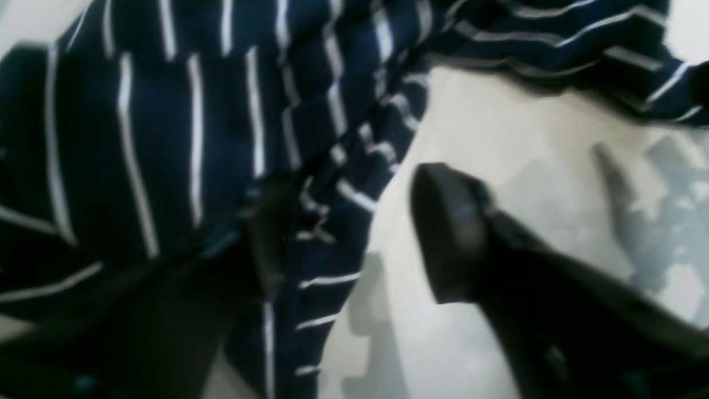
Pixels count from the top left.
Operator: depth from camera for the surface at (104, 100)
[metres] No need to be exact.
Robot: Its depth is about 0.15 metres.
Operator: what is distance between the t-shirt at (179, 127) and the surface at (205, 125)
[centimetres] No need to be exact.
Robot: ~1 centimetre
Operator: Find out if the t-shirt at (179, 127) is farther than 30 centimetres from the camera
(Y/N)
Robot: N
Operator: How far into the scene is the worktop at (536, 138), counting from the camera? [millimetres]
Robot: Close to 210 millimetres.
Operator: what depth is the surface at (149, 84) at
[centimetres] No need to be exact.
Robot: Roughly 15 centimetres.
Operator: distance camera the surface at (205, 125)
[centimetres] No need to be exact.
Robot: The depth is 16 centimetres.
